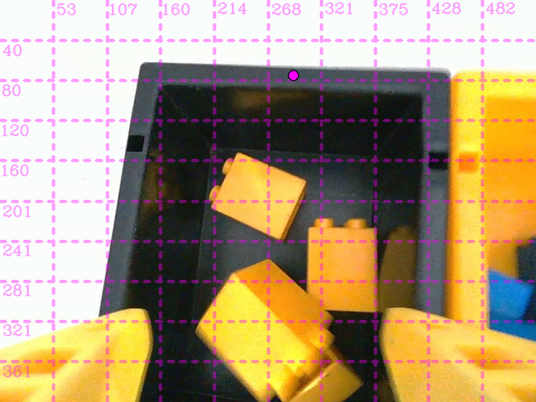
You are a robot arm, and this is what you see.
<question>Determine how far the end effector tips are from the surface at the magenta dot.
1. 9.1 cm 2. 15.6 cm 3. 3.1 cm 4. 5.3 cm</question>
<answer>1. 9.1 cm</answer>
